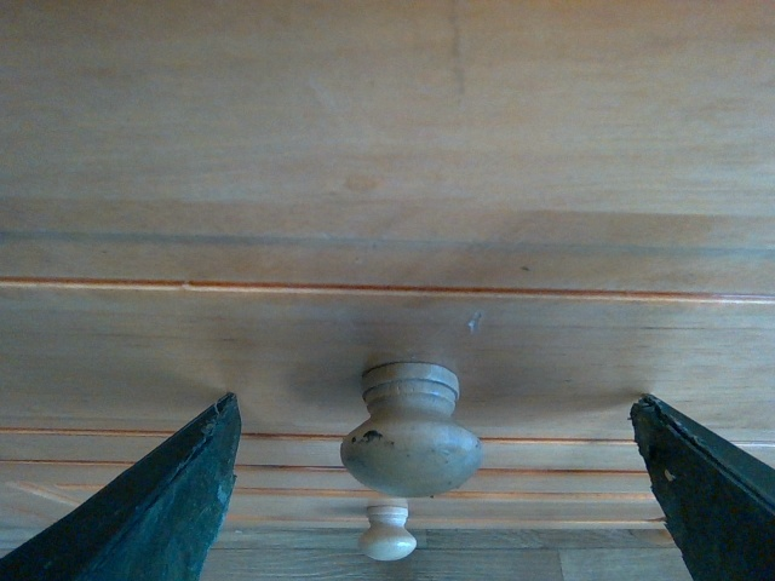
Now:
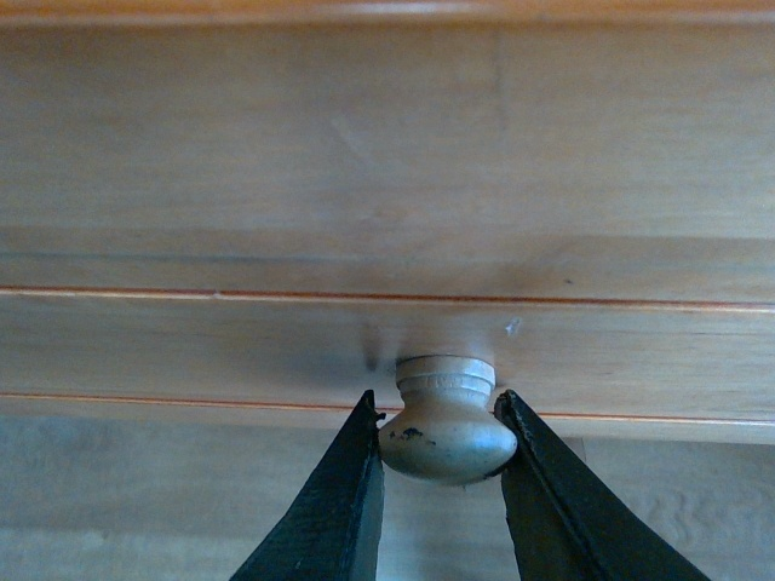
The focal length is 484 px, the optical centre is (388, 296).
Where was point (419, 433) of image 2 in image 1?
moved
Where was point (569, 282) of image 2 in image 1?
moved
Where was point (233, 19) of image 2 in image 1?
out of view
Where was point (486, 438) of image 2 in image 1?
moved
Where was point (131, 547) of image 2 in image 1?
out of view
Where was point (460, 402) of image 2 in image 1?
moved
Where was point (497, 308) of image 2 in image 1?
moved
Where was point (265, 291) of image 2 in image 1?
moved
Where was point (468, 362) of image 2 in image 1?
moved
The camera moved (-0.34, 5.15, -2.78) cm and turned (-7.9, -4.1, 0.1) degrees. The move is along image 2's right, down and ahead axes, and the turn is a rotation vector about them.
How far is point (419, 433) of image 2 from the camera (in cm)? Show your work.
Same point in image 1: it moved, so can't triangulate
Depth ≈ 7.7 cm
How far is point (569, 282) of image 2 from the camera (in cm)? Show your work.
Same point in image 1: it moved, so can't triangulate
Depth ≈ 5.7 cm
